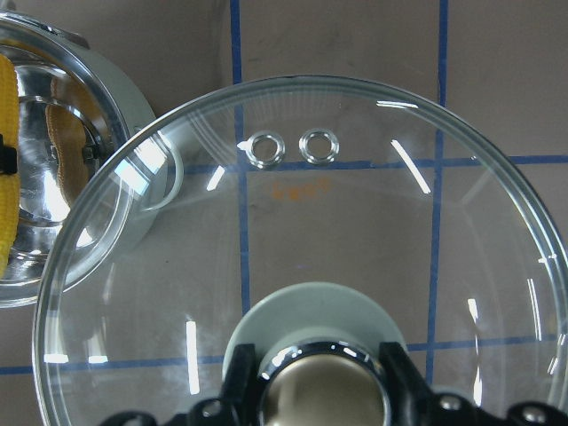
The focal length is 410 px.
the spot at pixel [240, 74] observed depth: 0.457m
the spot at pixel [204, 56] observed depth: 0.451m
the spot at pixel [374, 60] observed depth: 0.464m
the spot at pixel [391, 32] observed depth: 0.461m
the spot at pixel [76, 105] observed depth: 0.404m
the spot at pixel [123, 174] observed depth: 0.183m
